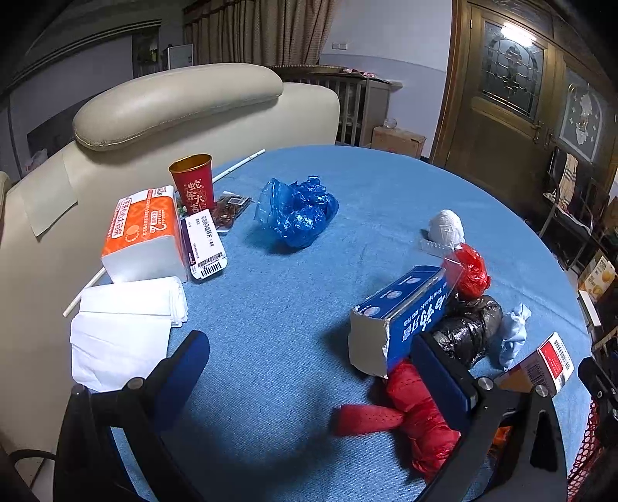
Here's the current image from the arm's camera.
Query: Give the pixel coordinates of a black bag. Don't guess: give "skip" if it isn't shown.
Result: <471, 328>
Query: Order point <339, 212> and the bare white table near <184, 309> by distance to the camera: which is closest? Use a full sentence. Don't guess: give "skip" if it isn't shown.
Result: skip
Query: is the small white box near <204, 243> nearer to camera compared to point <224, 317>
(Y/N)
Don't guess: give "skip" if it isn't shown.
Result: N
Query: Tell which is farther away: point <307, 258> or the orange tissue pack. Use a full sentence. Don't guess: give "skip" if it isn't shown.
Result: Between the orange tissue pack and point <307, 258>, the one that lies farther from the camera is point <307, 258>.
